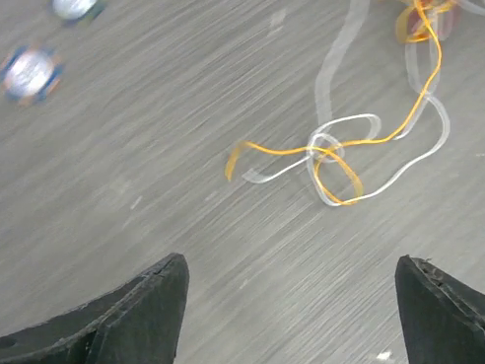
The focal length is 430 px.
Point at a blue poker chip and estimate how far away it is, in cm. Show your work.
Pixel: (32, 67)
Edge pixels: (7, 96), (53, 51)
Span in the image = √((53 − 7)² + (96 − 51)²) = 64 px
True span ≈ 4.8 cm
Depth = focal length × true span / span in the image = 430 × 4.8 / 64 = 32.2 cm
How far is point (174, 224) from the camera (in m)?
0.33
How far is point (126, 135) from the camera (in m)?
0.33
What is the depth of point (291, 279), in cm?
33.8
